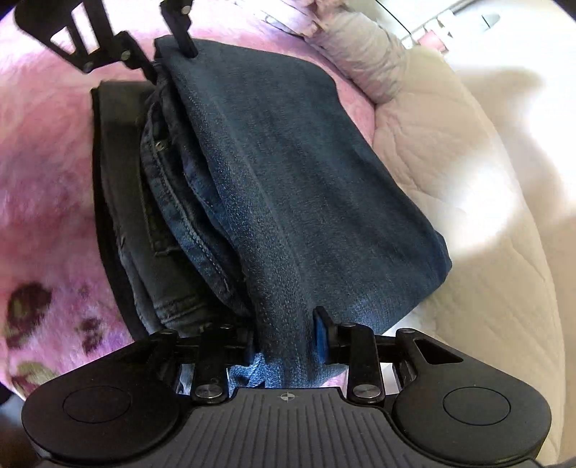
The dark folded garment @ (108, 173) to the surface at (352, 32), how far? 68.9 cm
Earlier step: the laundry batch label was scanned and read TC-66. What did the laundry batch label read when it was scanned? The laundry batch label read TC-66.
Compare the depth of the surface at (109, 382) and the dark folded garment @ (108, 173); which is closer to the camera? the surface at (109, 382)
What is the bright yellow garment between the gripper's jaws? It's dark blue, not yellow; it looks like denim.
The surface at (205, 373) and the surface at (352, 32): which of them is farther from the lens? the surface at (352, 32)
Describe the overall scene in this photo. A black gripper at the bottom edge is closed around dark blue denim, with more folded dark clothing beside it. The clothes rest on a pink patterned fabric, and a large cream quilted item lies to the right. Part of another black robotic device reaches in at the upper left.
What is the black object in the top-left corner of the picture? Part of another robotic gripper or arm
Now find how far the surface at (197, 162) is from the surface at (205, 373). 11.8 cm
